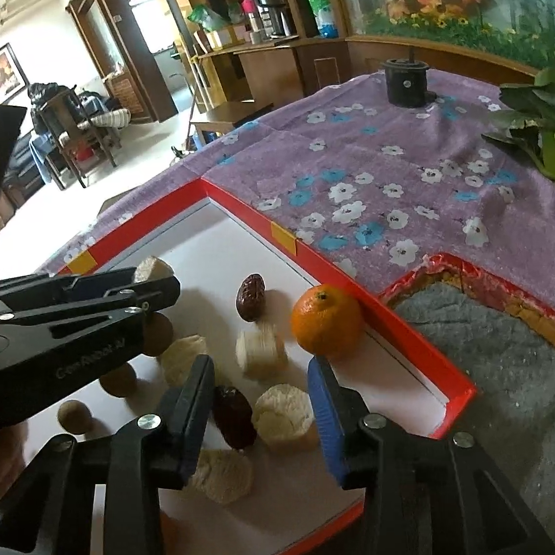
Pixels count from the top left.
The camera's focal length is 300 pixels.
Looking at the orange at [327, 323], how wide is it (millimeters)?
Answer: 33
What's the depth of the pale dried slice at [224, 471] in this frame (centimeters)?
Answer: 11
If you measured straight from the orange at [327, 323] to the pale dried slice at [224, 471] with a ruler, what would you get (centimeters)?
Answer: 8
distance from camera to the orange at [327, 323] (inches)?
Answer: 5
